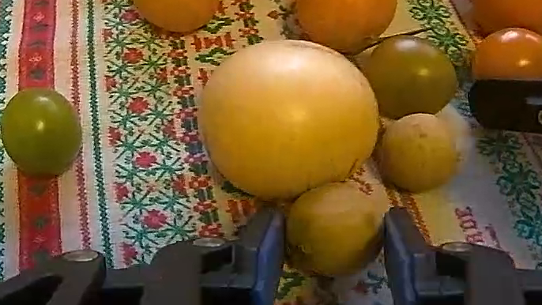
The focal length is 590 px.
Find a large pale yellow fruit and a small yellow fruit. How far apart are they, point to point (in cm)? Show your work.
Large pale yellow fruit: at (289, 118), depth ≈ 15.6 cm
Small yellow fruit: at (336, 224), depth ≈ 14.5 cm
Gap across the image ≈ 2.9 cm
Depth gap = 15.6 - 14.5 = 1.1 cm
Distance = sqrt(gap across the image^2 + depth gap^2) = sqrt(2.9^2 + 1.1^2) = 3.1 cm
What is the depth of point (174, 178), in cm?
18.5
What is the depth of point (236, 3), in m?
0.240
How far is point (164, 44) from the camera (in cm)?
21.7
